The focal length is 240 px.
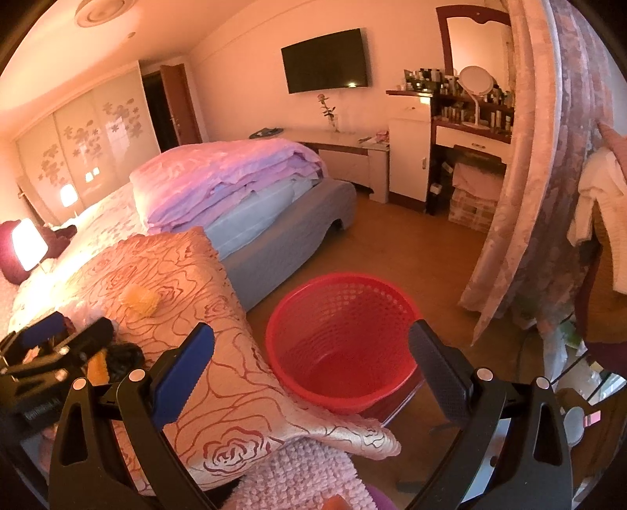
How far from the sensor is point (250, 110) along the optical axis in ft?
8.674

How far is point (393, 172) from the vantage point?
4.768 feet

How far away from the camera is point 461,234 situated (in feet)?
4.097

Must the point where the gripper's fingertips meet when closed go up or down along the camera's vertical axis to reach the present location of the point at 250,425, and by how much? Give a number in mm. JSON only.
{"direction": "down", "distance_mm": 111}

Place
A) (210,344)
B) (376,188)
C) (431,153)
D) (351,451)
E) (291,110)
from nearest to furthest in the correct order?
1. (210,344)
2. (351,451)
3. (431,153)
4. (376,188)
5. (291,110)

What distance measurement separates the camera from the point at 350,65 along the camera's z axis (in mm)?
1443

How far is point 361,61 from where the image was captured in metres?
1.365

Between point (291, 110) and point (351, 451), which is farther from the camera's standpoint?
point (291, 110)

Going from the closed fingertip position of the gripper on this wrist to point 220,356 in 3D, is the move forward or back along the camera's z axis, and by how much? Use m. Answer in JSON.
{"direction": "forward", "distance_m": 0.102}

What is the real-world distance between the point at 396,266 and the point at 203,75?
13.488 feet

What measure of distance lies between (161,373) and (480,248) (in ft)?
4.838

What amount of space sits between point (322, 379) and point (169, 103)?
4133 mm

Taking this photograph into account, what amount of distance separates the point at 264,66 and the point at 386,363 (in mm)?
2931

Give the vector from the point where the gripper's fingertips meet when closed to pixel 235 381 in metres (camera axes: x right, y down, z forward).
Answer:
(-0.076, 0.084, 0.078)

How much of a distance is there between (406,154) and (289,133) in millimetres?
1352

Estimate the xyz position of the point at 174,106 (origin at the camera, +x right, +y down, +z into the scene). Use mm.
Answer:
(-2182, -2421, 2832)

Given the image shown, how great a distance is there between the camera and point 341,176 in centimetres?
174.9

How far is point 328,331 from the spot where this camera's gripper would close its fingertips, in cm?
29.9

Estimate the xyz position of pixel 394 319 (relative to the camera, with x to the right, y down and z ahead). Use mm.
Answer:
(125, 93, 344)

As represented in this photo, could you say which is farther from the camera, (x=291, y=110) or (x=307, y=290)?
(x=291, y=110)

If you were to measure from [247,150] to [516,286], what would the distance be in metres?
1.276

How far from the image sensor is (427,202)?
142.2 centimetres

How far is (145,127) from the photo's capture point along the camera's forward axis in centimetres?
258.8

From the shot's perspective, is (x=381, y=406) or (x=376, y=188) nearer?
(x=381, y=406)

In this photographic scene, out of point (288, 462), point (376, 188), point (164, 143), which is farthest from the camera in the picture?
point (164, 143)

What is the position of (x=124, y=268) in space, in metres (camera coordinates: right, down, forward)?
(-0.385, 0.020, 0.388)

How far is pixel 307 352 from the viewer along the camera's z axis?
1.322 ft
